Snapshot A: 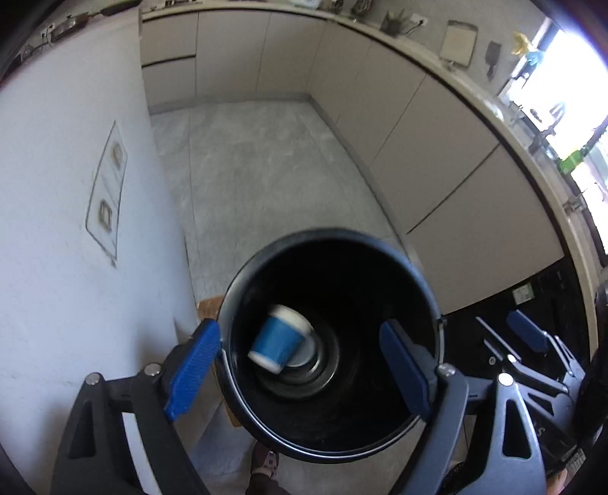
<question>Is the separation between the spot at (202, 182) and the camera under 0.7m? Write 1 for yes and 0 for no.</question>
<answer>0</answer>
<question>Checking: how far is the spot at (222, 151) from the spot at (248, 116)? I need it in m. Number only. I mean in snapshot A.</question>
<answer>0.437</answer>
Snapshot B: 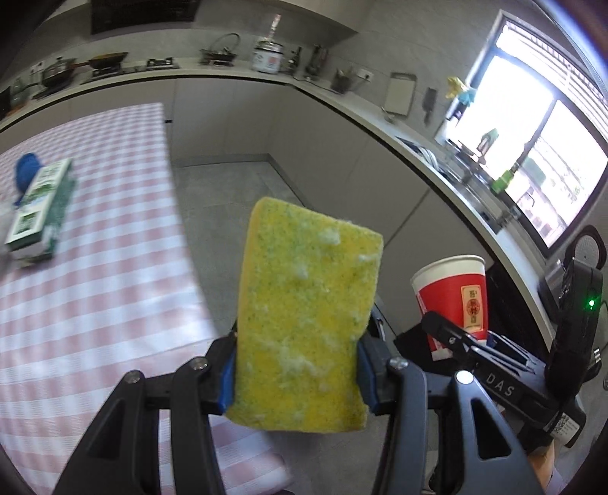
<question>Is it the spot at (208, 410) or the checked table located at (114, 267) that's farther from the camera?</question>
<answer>checked table located at (114, 267)</answer>
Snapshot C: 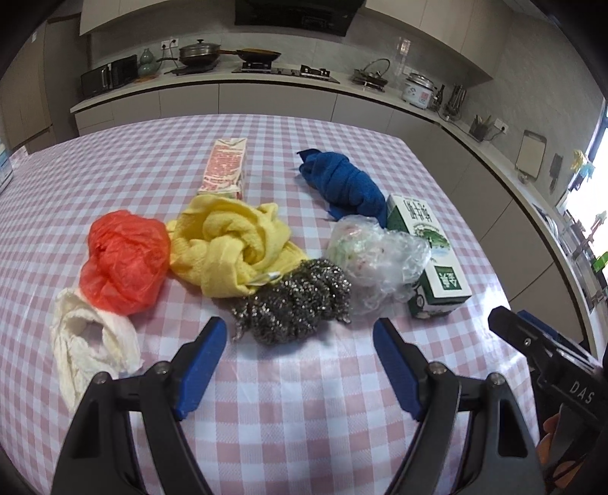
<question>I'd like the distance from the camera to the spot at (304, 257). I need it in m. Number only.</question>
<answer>0.202</answer>
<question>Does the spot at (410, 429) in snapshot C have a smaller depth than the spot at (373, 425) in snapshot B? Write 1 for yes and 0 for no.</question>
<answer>1</answer>
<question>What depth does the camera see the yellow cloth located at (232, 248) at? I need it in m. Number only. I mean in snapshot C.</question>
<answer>0.146</answer>
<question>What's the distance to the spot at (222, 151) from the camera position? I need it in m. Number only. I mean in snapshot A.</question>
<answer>1.157</answer>
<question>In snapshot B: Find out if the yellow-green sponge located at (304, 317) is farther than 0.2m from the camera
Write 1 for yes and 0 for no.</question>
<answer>0</answer>
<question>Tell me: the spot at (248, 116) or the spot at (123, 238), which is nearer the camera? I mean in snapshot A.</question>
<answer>spot at (123, 238)</answer>
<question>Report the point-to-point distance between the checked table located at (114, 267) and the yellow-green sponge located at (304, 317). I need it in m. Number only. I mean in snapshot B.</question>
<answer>0.167</answer>
